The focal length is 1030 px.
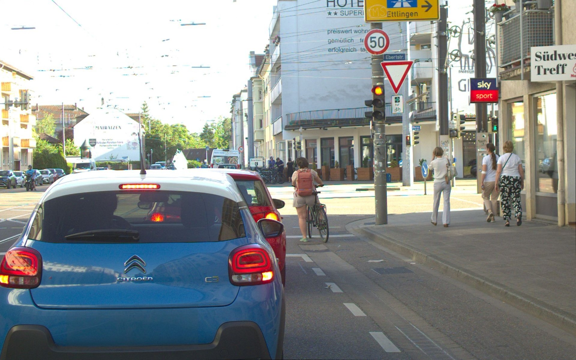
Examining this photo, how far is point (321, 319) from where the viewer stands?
33.0 ft

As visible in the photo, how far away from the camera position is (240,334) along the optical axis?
5577 mm

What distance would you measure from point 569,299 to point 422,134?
48.5 meters

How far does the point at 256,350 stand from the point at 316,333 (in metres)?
3.71

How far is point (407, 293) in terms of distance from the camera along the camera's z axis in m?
12.1

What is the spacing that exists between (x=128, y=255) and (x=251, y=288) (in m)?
0.71

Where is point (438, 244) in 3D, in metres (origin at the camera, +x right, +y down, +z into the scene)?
(2.53, 1.13, 17.06)

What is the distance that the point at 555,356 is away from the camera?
7.97 m

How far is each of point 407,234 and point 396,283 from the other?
626cm

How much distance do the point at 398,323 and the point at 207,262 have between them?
4.67m

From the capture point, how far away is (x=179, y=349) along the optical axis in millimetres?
5524

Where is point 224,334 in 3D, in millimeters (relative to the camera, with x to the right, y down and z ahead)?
(-332, 849, 5548)

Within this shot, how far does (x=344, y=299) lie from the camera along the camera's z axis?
11.7 m

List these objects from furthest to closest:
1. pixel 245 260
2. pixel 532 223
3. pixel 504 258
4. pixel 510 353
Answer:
pixel 532 223 > pixel 504 258 > pixel 510 353 > pixel 245 260

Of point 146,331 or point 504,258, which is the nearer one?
point 146,331

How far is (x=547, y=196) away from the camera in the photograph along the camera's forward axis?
21.0m

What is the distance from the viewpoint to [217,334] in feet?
18.2

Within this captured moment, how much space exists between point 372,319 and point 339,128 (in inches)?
2481

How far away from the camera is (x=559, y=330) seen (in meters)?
9.21

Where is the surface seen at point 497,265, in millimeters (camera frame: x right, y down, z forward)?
(2780, 1160, 13524)

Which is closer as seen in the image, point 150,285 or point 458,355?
point 150,285

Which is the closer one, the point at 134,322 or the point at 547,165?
the point at 134,322

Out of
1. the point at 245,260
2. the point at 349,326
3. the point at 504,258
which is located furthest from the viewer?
the point at 504,258
